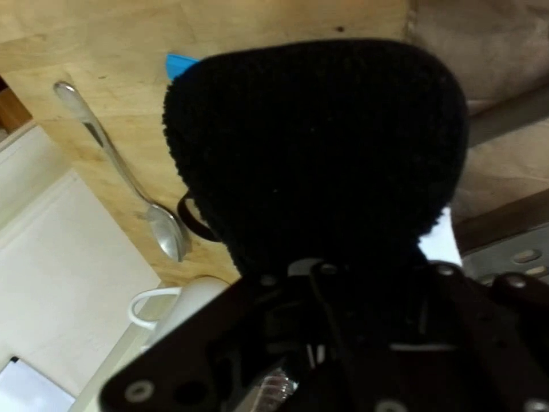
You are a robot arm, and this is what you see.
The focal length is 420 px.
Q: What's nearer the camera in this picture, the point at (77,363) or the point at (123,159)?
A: point at (123,159)
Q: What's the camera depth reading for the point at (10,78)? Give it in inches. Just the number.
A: 14
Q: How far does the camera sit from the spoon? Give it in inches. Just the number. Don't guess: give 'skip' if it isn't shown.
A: 15
